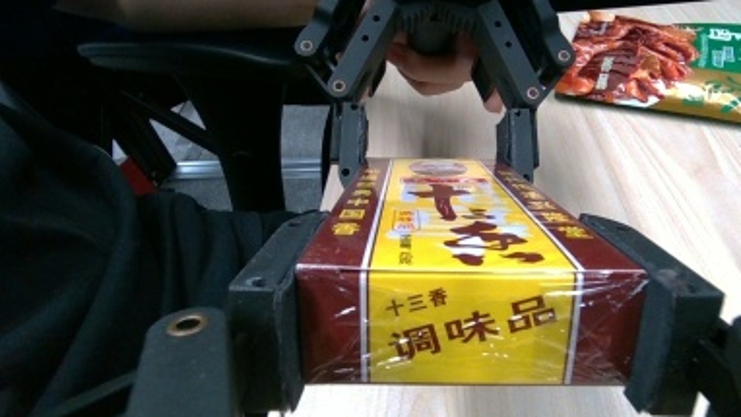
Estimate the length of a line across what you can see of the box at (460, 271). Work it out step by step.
Physical size: about 5.6 cm
Edges: (297, 271), (643, 271)
Size in the image = 643 - 297 = 346 px
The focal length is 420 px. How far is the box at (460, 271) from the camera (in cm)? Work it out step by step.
Depth = focal length * physical size / size in the image = 420 * 5.6 / 346 = 6.8 cm
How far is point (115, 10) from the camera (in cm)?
33.4
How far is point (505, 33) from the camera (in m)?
0.178
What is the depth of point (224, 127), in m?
0.404
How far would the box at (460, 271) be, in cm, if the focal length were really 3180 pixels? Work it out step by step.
Depth = focal length * physical size / size in the image = 3180 * 5.6 / 346 = 51.5 cm
